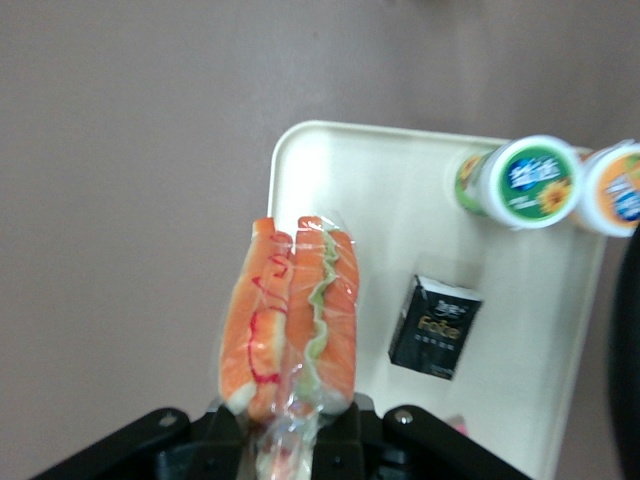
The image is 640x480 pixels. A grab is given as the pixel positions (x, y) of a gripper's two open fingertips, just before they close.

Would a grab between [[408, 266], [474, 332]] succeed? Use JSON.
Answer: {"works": true}

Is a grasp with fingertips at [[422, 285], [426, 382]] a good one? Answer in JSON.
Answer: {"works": false, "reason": "finger_hits_object"}

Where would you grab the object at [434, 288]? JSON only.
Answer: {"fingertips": [[386, 308], [472, 334]]}

